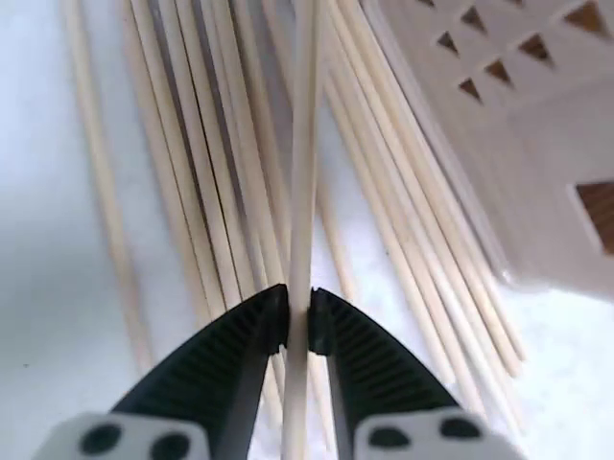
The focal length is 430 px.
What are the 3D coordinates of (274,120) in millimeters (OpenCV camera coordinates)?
(-15, -39, 155)

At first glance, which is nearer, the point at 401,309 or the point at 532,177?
the point at 532,177

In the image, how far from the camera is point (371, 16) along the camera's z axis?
0.163 metres

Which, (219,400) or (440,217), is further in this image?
(440,217)

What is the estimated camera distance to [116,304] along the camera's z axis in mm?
152

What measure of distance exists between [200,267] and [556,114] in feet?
0.391

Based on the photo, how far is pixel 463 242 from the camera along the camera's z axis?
0.170 m

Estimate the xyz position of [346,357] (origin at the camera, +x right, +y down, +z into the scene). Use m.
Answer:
(0.007, 0.029, 0.099)

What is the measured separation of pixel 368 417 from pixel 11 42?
16.4 cm

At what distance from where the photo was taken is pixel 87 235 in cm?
15.1

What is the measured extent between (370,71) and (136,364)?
0.135 metres

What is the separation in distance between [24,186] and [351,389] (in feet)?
0.429

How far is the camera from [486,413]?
0.172 m

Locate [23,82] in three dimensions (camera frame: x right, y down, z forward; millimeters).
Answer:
(-99, -50, 147)

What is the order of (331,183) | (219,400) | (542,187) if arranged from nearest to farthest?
(219,400), (542,187), (331,183)

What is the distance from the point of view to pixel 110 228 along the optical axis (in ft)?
0.498

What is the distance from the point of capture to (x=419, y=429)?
0.247 ft

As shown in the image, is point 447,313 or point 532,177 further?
point 447,313

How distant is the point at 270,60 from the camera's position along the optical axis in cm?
15.3

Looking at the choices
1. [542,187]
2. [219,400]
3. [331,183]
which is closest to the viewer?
[219,400]

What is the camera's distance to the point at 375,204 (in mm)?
164

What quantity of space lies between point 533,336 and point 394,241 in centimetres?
7.1
